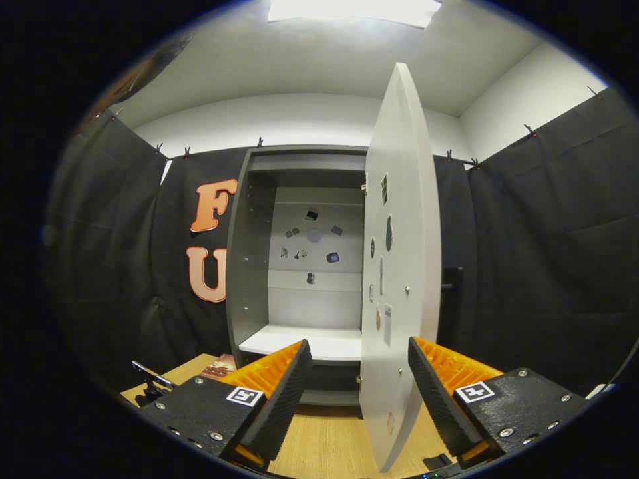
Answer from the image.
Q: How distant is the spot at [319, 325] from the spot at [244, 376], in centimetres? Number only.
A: 74.5
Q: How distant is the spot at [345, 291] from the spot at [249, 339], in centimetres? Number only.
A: 41.1
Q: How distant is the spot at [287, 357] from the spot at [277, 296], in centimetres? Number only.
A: 71.7
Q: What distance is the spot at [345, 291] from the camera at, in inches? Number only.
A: 31.1
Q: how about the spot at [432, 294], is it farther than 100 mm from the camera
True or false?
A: True.
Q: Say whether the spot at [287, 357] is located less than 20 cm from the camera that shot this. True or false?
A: True.
